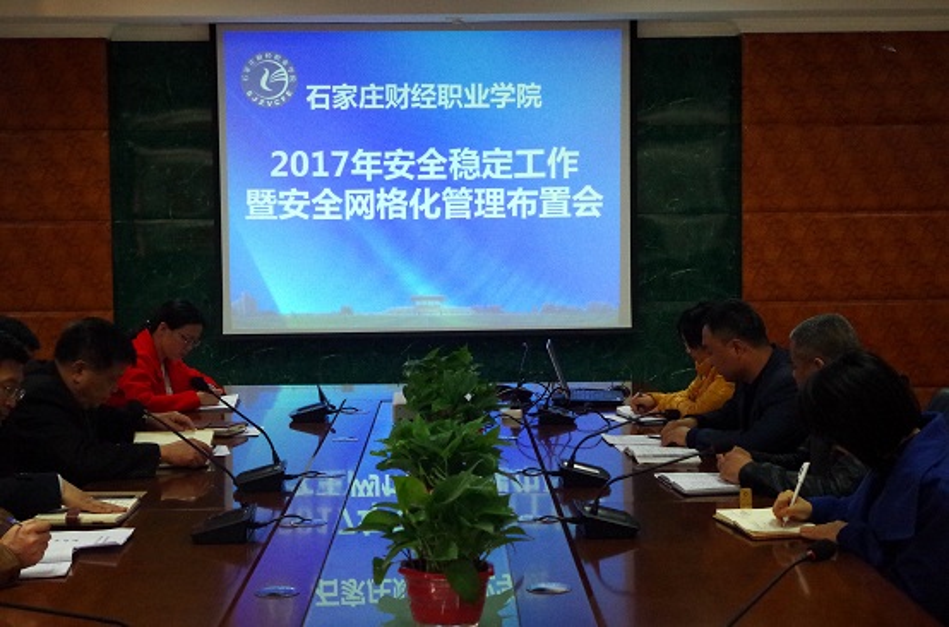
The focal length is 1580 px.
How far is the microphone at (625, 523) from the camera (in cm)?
369.5
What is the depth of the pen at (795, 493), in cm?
366.9
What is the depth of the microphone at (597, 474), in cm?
437.4
